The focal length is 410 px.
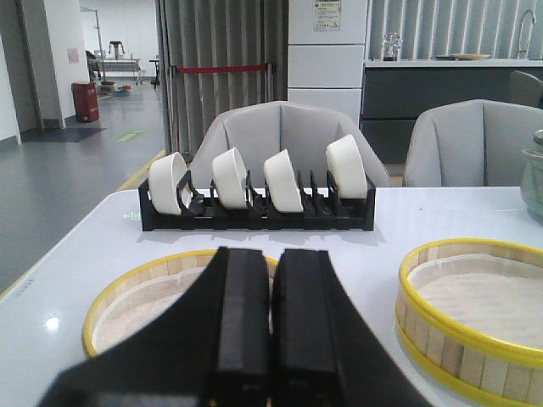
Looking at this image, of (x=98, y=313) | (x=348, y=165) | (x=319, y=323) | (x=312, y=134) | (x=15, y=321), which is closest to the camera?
(x=319, y=323)

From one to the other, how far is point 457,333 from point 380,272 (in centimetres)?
22.1

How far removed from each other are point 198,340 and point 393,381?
34 mm

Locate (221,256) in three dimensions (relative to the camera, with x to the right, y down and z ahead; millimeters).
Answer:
(-13, 19, 108)

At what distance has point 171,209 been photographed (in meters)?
0.719

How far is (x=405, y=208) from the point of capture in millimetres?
827

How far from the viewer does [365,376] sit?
0.071 m

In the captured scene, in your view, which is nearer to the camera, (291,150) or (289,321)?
(289,321)

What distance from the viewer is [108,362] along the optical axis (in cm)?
6.7

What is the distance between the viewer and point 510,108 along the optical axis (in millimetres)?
1102

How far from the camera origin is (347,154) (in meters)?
0.711

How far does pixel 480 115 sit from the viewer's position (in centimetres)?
112.5

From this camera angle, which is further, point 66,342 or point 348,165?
point 348,165

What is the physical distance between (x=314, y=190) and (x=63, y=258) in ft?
1.461

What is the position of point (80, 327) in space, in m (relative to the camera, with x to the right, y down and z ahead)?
(-0.220, 0.164, 0.481)

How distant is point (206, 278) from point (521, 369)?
0.363 meters

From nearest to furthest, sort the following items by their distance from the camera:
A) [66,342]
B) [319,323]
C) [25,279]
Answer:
[319,323] → [66,342] → [25,279]

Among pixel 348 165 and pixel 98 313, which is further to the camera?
pixel 348 165

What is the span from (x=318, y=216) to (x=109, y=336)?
403 mm

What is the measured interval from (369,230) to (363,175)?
0.097 m

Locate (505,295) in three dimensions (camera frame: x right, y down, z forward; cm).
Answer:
(26.9, 12.8, 48.4)

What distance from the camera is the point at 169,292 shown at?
494 mm

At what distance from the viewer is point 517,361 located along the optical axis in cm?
34.8
